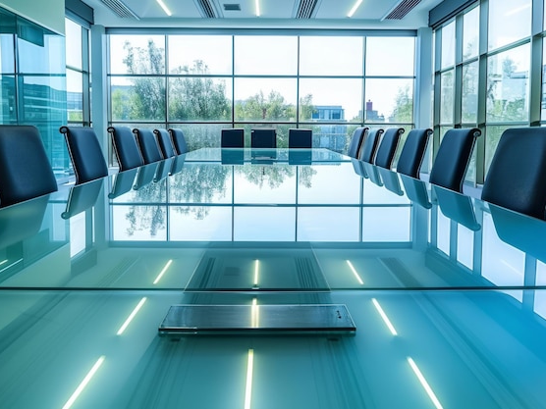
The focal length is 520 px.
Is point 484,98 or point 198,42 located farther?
point 198,42

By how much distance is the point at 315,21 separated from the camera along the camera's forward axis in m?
8.50

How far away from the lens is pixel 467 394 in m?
0.42

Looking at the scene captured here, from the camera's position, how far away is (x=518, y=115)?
20.3ft

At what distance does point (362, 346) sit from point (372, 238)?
0.48 metres

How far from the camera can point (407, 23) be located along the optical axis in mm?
8570

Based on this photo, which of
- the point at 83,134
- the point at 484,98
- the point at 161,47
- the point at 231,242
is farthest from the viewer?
the point at 161,47

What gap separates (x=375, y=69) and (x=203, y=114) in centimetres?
304

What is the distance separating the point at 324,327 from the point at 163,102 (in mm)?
8874

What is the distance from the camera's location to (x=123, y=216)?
1.24m

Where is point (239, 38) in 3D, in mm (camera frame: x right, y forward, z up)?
(-573, 8796, 2803)

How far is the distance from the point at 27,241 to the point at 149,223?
0.25 m

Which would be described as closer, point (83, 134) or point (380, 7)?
point (83, 134)

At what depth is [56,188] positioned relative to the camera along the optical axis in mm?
2087

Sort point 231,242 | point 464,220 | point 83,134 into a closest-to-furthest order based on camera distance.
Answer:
point 231,242, point 464,220, point 83,134

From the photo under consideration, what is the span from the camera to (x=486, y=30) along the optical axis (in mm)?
6877

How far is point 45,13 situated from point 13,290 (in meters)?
6.44

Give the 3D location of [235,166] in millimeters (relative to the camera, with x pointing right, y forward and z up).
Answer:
(-217, 2983, 219)

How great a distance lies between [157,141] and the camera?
15.4ft

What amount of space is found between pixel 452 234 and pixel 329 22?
26.3 ft

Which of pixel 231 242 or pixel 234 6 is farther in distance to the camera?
pixel 234 6

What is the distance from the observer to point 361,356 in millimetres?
494

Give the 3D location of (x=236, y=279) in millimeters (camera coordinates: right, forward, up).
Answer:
(-49, 696, -100)
